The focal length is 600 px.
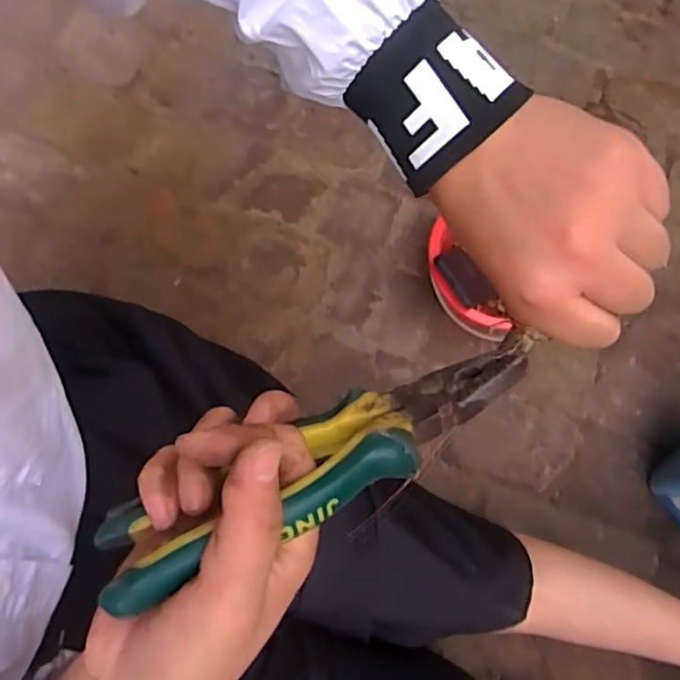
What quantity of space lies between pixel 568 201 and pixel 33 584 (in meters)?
0.306

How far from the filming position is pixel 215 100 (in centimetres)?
93.9

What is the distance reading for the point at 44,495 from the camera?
11.13 inches

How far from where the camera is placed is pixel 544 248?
0.233 m

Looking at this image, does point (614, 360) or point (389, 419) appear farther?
point (614, 360)

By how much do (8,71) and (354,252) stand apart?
597mm

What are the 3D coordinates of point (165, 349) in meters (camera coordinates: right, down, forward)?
(-0.132, 0.007, 0.453)

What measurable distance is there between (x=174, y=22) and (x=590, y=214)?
910mm

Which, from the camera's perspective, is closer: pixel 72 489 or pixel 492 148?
pixel 492 148

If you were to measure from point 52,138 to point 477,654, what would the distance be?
3.007 feet

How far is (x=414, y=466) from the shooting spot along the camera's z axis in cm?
23.7

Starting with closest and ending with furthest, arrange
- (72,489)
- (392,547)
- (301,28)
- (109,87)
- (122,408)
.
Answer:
(301,28) < (72,489) < (122,408) < (392,547) < (109,87)

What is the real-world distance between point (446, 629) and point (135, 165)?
2.462 ft

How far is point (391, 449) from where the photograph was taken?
235 mm

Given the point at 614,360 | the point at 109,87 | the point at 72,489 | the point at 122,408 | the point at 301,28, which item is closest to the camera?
the point at 301,28

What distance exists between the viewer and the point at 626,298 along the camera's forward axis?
24.7 cm

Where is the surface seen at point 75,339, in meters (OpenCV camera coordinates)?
(-0.194, -0.001, 0.439)

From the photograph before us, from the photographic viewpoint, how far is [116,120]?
905 millimetres

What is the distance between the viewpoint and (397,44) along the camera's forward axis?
0.247m

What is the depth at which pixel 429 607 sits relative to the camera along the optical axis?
543 millimetres

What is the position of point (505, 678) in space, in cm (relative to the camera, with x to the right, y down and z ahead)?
(19.9, 40.7, 71.9)

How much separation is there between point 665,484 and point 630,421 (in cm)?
8.9
